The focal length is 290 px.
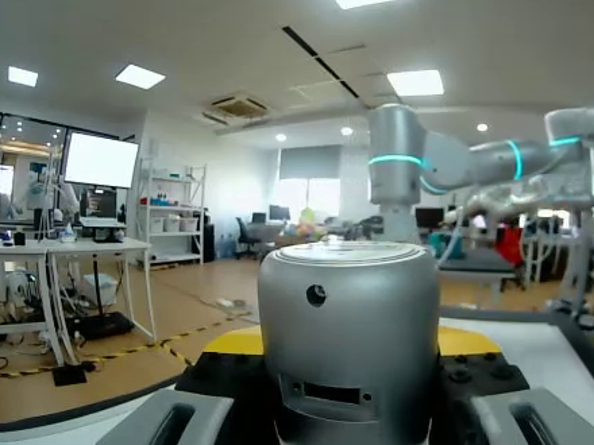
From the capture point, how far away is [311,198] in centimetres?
538.8

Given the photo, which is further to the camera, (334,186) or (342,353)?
(334,186)

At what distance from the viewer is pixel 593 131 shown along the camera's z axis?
1.141 ft

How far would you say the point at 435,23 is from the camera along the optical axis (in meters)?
1.741

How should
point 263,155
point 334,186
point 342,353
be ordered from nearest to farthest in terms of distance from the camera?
1. point 342,353
2. point 334,186
3. point 263,155

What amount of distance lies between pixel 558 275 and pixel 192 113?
6726mm

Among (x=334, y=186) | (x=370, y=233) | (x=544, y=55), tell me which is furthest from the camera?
(x=334, y=186)

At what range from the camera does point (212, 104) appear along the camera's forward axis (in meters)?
4.088

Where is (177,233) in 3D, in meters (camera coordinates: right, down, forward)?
(-1.979, 0.206, 4.426)

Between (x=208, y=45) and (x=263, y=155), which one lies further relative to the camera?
(x=263, y=155)

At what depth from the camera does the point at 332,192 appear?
5.178 meters

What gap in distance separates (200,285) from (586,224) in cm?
413.8

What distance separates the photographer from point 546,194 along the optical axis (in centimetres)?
105.9

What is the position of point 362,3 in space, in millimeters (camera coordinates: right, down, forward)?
(392, -1607, 1607)

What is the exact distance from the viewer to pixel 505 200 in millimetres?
1313

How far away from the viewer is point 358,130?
14.987ft

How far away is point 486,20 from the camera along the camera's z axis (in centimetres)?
148.6

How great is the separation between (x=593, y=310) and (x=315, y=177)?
15.793ft

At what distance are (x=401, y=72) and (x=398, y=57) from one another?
1.055 feet

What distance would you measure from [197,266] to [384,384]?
495.6 centimetres

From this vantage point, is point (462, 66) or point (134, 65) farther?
point (134, 65)

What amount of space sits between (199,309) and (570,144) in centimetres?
300.5

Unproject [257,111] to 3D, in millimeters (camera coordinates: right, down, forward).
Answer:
(-698, -1766, 4358)
